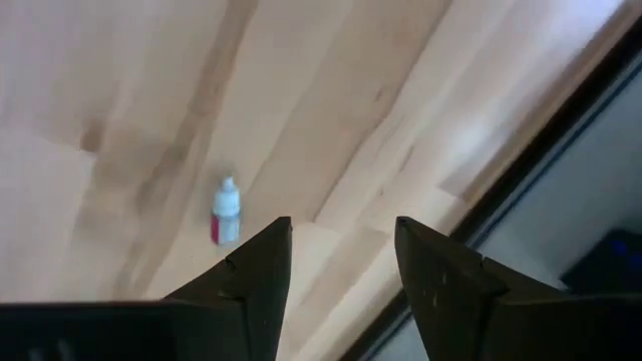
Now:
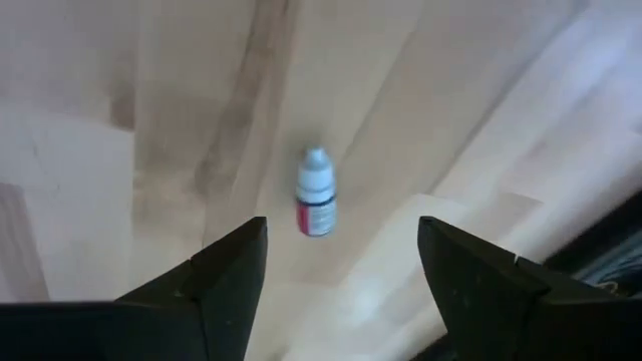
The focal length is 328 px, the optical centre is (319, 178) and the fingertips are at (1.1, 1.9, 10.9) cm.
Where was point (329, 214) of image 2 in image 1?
[234, 227]
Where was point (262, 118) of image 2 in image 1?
[193, 155]
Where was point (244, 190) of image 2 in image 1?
[172, 207]
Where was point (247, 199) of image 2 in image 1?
[173, 214]
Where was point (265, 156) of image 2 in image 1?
[192, 182]
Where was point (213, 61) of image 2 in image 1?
[165, 115]
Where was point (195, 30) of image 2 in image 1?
[157, 95]
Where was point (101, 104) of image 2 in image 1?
[76, 133]
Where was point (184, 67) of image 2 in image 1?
[145, 116]
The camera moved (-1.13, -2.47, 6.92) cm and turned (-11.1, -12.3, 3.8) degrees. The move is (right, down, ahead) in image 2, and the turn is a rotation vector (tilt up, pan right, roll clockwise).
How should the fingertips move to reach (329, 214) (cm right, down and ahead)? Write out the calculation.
Same point in image 1: (234, 227)
Lens distortion: small
Without the rotation = (234, 227) rotated by (11.1, 12.3, -3.8) degrees = (308, 165)
Disparity in y = 165 - 214 = -49 px
Pixels from centre = 165 - 178 = -13 px
Depth = (focal length * move down - pixels from centre * move ahead) / disparity = (328 * (-2.47) - (-13) * 6.92) / (-49) = (-810.16 - (-89.96)) / (-49) = -720.2 / (-49) = 14.7 cm
Right of the camera = (x - centre x) * depth / focal length = (329 - 319) * 14.7 / 328 = 0.4 cm
Down from the camera = (y - centre y) * depth / focal length = (214 - 178) * 14.7 / 328 = 1.6 cm
From the fingertips = (right, down, depth) - fingertips = (0.4, 1.6, 14.7) - (1.1, 1.9, 10.9) = (-0.7, -0.3, 3.8) cm
If I closed now, would that point be between the fingertips? no
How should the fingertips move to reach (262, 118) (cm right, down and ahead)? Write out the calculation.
Same point in image 1: (193, 155)
Lens distortion: small, but there's too little parallax to triangulate reliably
Depth ~ 13.5 cm
Right of the camera = (x - centre x) * depth / focal length = (262 - 319) * 13.5 / 328 = -2.3 cm
Down from the camera = (y - centre y) * depth / focal length = (118 - 178) * 13.5 / 328 = -2.5 cm
From the fingertips = (right, down, depth) - fingertips = (-2.3, -2.5, 13.5) - (1.1, 1.9, 10.9) = (-3.4, -4.4, 2.6) cm
If I closed now, would that point be between the fingertips? no
